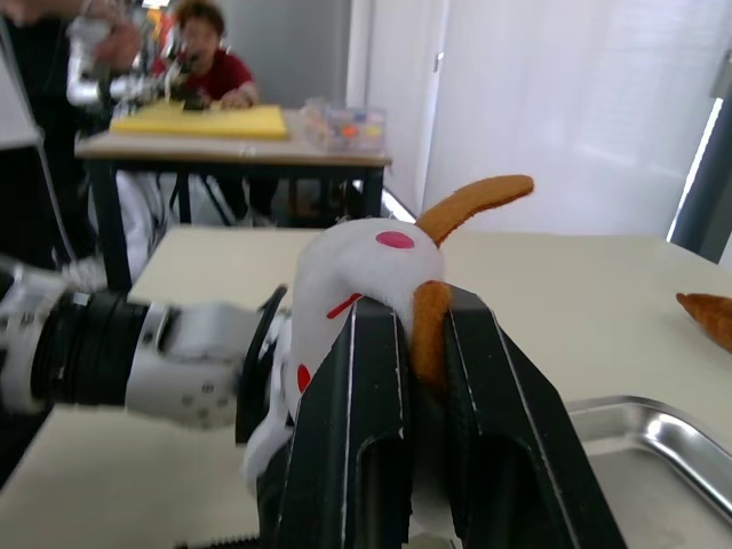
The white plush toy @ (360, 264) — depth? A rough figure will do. ~4 inches
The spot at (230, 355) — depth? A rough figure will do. ~9 inches
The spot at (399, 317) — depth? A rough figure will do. ~3 inches
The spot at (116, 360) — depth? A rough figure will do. ~9 inches
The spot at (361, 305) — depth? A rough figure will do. ~3 inches
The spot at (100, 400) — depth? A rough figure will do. ~9 inches
